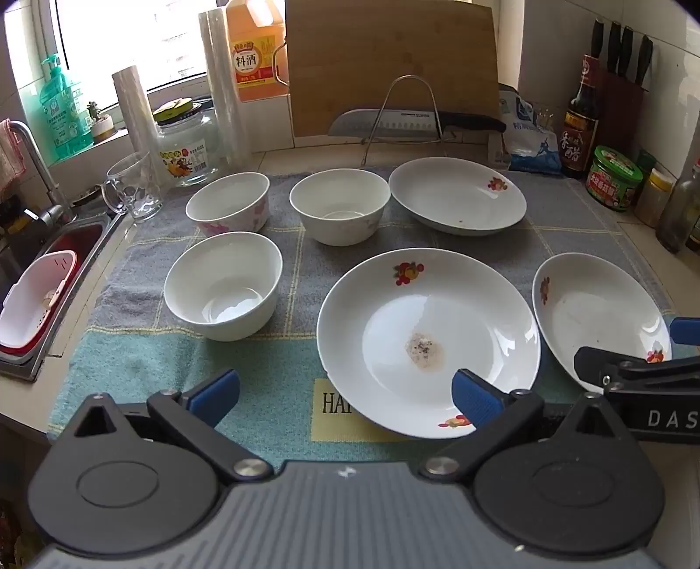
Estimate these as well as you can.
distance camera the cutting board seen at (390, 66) Around 43.0 cm
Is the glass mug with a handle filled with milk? No, it is not.
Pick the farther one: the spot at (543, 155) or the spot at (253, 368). The spot at (543, 155)
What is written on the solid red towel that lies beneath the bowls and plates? The towel beneath the bowls and plates is not solid red but grey and teal, with a partly covered yellow patch on which the letters "HA" can be read.
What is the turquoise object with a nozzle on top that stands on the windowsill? It is a pump bottle.
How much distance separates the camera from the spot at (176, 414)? Around 7.7 cm
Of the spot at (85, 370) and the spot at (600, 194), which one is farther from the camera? The spot at (600, 194)
